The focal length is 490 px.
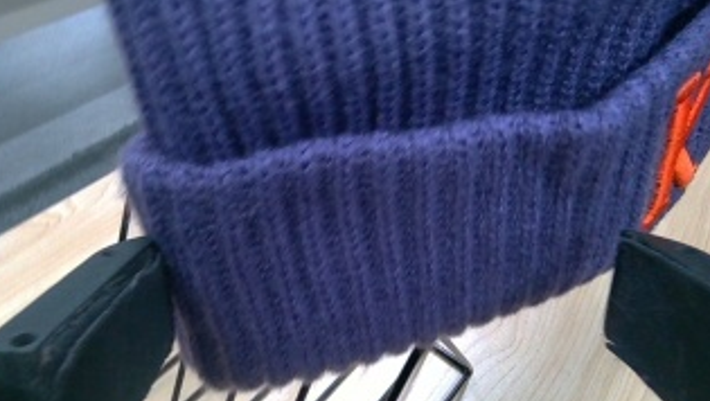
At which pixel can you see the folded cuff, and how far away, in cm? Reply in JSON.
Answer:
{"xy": [402, 226], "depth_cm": 10.1}

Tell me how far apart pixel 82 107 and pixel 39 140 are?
0.598 feet

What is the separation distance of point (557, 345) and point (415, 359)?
103mm

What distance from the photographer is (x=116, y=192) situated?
0.436m

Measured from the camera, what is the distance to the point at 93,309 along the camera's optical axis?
0.066 m

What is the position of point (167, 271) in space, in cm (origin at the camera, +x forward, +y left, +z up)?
(9.7, 3.8, -1.4)

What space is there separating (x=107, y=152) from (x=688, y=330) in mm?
1506

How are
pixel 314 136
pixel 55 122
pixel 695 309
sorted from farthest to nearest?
pixel 55 122, pixel 314 136, pixel 695 309

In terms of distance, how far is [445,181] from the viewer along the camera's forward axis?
0.097m

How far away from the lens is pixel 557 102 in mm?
102

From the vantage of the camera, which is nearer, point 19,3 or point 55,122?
point 19,3

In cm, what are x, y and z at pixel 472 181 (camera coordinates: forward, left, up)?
(9.9, -2.3, 0.4)

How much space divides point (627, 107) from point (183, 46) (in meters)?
0.085

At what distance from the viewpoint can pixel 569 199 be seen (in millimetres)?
106

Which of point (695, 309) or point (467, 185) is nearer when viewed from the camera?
point (695, 309)

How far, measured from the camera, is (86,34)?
1826mm

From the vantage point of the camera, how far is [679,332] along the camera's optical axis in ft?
0.246

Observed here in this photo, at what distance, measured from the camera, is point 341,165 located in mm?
92
